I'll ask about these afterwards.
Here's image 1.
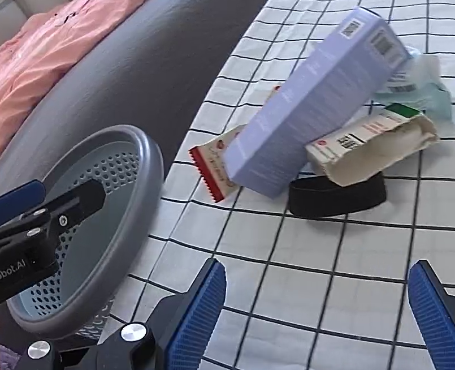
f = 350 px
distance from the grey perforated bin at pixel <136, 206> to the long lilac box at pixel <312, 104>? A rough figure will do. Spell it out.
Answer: Seven inches
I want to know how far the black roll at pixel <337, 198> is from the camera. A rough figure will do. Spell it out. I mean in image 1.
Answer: Eight inches
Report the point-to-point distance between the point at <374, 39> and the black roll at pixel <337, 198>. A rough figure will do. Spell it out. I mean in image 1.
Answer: Four inches
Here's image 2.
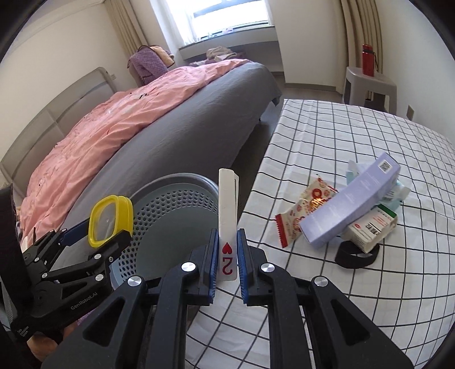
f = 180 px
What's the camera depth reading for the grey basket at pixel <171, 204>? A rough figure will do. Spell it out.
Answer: Fifteen inches
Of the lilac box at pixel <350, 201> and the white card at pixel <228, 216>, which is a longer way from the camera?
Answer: The lilac box
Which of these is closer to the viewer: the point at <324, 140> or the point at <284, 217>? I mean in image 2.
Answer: The point at <284, 217>
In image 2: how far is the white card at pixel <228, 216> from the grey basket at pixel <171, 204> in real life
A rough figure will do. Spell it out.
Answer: Twelve inches
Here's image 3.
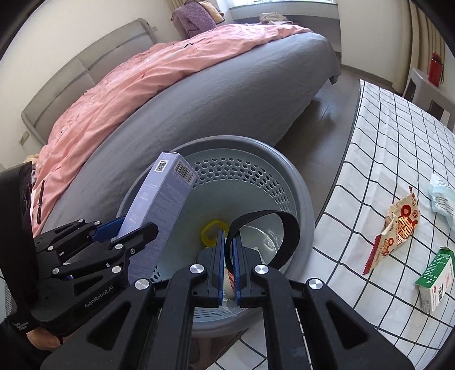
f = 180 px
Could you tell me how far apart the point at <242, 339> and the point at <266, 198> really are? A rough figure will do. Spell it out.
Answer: Eight inches
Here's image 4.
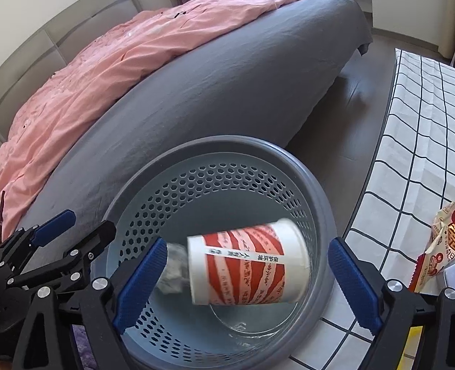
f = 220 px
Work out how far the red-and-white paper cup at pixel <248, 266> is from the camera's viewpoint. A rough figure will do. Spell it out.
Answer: Six inches
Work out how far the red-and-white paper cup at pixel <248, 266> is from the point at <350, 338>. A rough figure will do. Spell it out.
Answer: Four inches
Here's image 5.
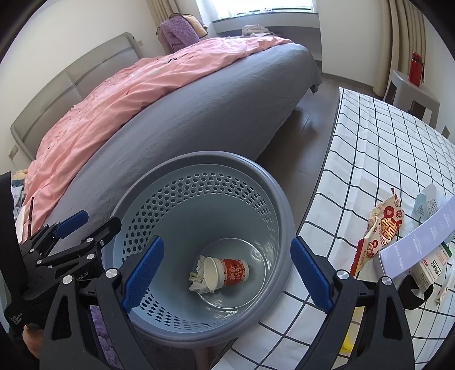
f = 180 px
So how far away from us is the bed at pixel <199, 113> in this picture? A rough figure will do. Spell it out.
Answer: Fourteen inches
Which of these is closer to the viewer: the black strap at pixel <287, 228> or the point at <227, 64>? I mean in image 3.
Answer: The black strap at pixel <287, 228>
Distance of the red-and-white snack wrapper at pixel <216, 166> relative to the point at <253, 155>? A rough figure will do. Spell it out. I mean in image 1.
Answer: Two inches
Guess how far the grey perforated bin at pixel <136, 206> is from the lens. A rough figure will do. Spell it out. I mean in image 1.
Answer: Twelve inches
